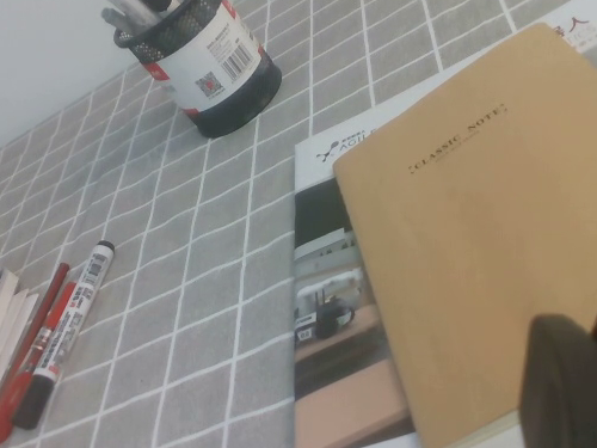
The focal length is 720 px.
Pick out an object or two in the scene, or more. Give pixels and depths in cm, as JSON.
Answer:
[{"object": "tan notebook", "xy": [504, 218], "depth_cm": 32.0}]

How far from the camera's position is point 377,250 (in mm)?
359

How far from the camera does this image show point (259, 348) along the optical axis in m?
0.383

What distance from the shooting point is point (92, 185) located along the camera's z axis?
650mm

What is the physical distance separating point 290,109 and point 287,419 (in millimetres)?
269

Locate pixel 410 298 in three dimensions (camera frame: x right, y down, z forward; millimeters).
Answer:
(50, 34, 325)

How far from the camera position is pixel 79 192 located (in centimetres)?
65.7

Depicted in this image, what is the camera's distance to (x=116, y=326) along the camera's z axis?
47.8 cm

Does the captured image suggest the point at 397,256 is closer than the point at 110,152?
Yes

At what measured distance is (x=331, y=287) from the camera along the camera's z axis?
0.372 metres

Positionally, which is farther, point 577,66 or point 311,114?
point 311,114

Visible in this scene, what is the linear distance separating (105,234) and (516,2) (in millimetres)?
344

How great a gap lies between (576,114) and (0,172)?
0.656 m

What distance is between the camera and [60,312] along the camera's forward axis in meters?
0.509

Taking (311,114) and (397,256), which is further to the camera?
(311,114)

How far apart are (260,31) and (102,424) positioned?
1.254 ft

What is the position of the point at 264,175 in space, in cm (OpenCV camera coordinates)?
(-2.4, -3.4, 49.8)

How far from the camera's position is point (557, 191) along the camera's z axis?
31.2 centimetres
